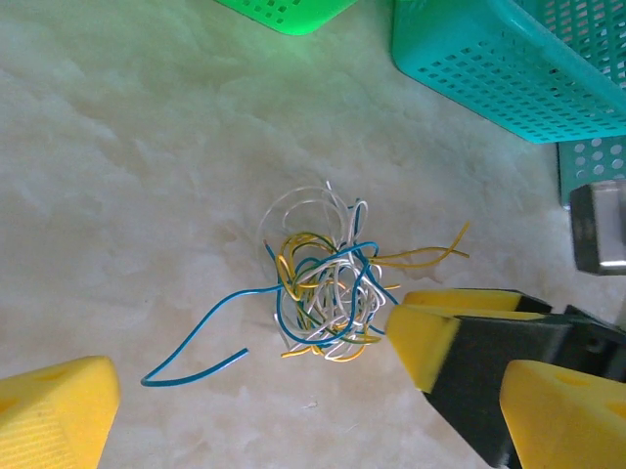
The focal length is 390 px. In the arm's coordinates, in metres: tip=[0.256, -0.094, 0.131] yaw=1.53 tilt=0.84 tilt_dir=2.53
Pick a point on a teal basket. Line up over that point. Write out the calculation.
Teal basket: at (535, 65)
Where the gripper would land: (185, 350)
Gap right in the picture ~ 0.188 m
Gap up in the picture ~ 0.178 m
Picture right, in the arm's axes = (cos(yaw), sin(yaw)) = (cos(1.53), sin(1.53)) = (0.041, 0.999)
Picture up, in the arm's axes = (-sin(yaw), cos(yaw)) = (-0.999, 0.041)
Move = gap right * picture right + gap up * picture up = 0.188 * (0.041, 0.999) + 0.178 * (-0.999, 0.041) = (-0.170, 0.195) m
Target = tip + move = (0.256, -0.094) + (-0.170, 0.195) = (0.086, 0.101) m
Length of the move = sqrt((-0.170)**2 + 0.195**2) = 0.259 m
Lined up before the move (within 0.02 m)? 0.259 >= 0.02, so no
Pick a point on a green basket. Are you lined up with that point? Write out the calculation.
Green basket: at (290, 17)
Where the gripper would land: (185, 350)
Gap right in the picture ~ 0.038 m
Gap up in the picture ~ 0.192 m
Picture right, in the arm's axes = (cos(yaw), sin(yaw)) = (cos(1.53), sin(1.53)) = (0.041, 0.999)
Picture up, in the arm's axes = (-sin(yaw), cos(yaw)) = (-0.999, 0.041)
Move = gap right * picture right + gap up * picture up = 0.038 * (0.041, 0.999) + 0.192 * (-0.999, 0.041) = (-0.190, 0.046) m
Target = tip + move = (0.256, -0.094) + (-0.190, 0.046) = (0.066, -0.048) m
Length of the move = sqrt((-0.190)**2 + 0.046**2) = 0.195 m
Lined up (within 0.02 m)? 0.195 >= 0.02, so no
